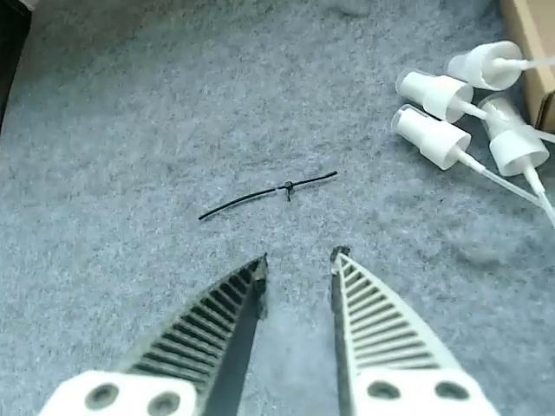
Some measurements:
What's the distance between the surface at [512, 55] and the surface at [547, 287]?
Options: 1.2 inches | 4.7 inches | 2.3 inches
4.7 inches
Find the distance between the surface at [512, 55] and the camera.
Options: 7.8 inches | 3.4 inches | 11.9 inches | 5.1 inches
7.8 inches
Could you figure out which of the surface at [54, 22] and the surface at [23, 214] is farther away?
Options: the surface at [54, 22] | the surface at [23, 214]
the surface at [54, 22]
